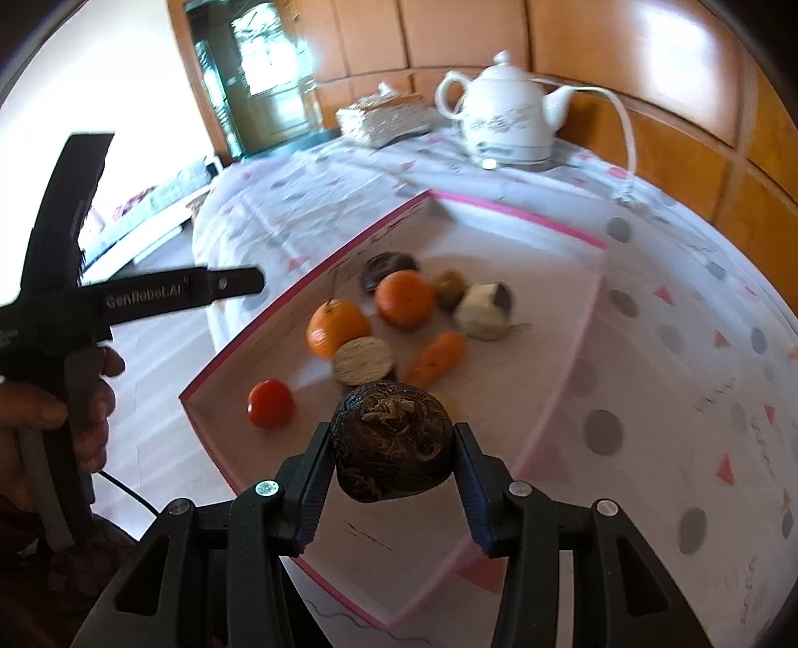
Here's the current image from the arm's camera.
Question: From the camera's view, which side of the dark brown wrinkled fruit at 392,446 should you push, left or right, to slide it toward the red tomato at 270,403? Format: JSON
Answer: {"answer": "right"}

Question: From this camera angle, which side of the red tomato at 270,403 should you search to find the dark brown wrinkled fruit at 392,446: right or left? Format: JSON
Answer: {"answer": "right"}

Question: Which statement about distance from the camera is true: the dark brown wrinkled fruit at 392,446 is nearer or the red tomato at 270,403 is nearer? Format: JSON
Answer: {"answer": "the dark brown wrinkled fruit is nearer"}

